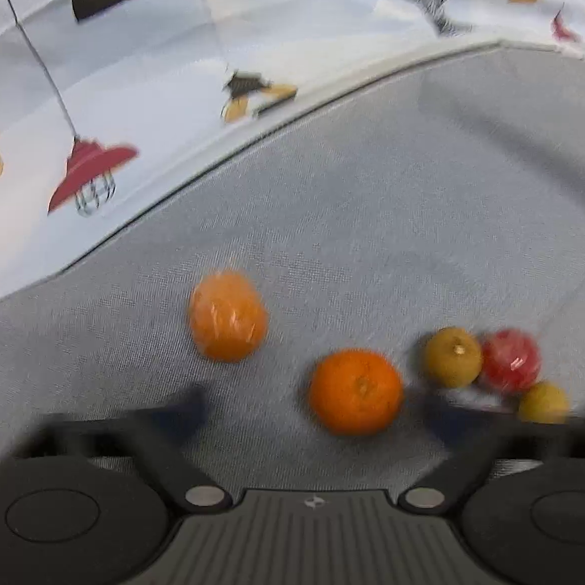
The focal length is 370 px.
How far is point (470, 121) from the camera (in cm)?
22.1
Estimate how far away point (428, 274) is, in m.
0.174
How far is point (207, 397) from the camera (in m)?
0.152
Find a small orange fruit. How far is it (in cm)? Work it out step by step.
Position in the image: (354, 391)
Endpoints: (309, 392), (402, 392)
Size in pixels = 402 − 309 = 93 px
Actual size ≈ 3.6 cm
Depth = focal length × actual size / size in pixels = 370 × 3.6 / 93 = 14.3 cm
